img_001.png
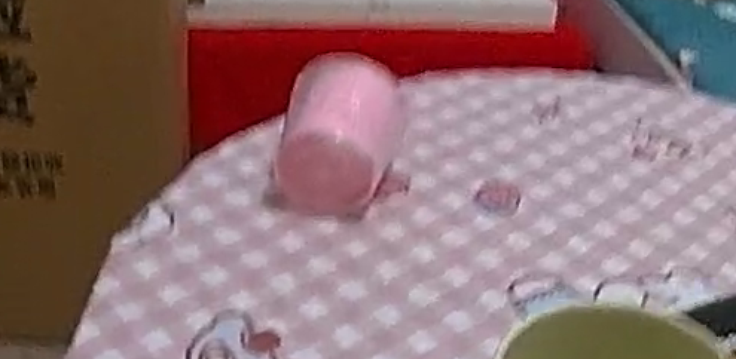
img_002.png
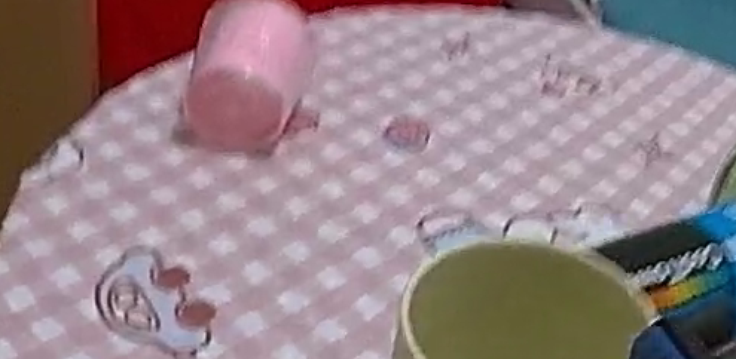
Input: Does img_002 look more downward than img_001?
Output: yes
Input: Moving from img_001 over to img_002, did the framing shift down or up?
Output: down
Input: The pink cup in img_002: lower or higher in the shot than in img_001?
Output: higher
